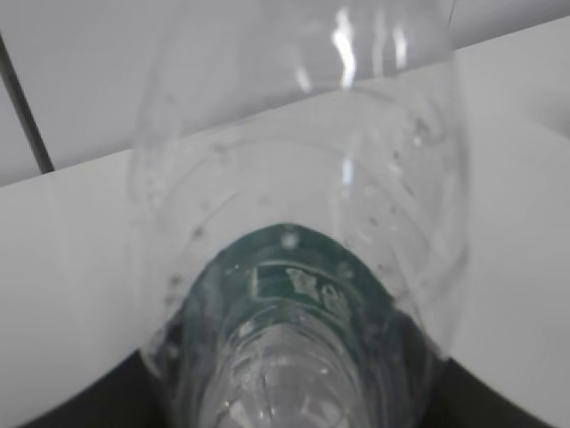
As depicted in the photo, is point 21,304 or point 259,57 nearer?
point 21,304

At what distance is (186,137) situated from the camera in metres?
0.32

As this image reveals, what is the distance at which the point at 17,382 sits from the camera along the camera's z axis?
0.18m

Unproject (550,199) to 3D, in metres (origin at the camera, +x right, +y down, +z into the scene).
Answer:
(0.171, 0.000, 0.285)

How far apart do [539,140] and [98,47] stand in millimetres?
318

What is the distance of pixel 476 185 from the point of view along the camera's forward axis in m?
0.29

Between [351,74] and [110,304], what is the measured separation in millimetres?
301

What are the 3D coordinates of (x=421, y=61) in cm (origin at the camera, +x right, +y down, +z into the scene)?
(13.7, -13.9, 44.3)

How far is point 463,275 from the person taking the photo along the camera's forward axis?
0.772ft

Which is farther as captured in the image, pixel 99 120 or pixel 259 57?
pixel 259 57

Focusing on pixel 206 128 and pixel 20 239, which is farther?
pixel 206 128

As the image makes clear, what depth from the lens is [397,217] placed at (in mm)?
274

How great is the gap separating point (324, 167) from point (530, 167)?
14.4cm

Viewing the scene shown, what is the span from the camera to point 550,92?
0.40 m

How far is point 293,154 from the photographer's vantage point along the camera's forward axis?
31.8cm

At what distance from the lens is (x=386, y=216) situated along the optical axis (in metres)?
0.28

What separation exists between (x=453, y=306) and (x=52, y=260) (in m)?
0.21
